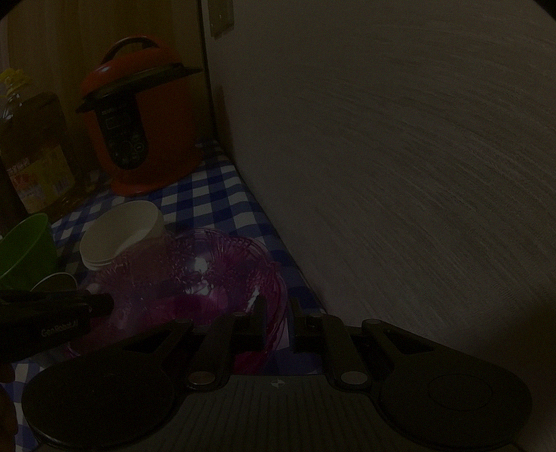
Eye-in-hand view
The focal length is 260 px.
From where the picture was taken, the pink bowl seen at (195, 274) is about 25cm away.
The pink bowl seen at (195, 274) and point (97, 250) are 16cm apart.
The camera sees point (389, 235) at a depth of 12cm.
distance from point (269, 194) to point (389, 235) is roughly 21cm
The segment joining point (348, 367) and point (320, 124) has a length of 14cm.
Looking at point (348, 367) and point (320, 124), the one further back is point (320, 124).
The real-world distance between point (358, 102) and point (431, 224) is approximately 7cm.
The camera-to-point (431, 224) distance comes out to 9cm.
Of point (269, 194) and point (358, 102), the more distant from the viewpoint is point (269, 194).
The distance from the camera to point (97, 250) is 28cm.
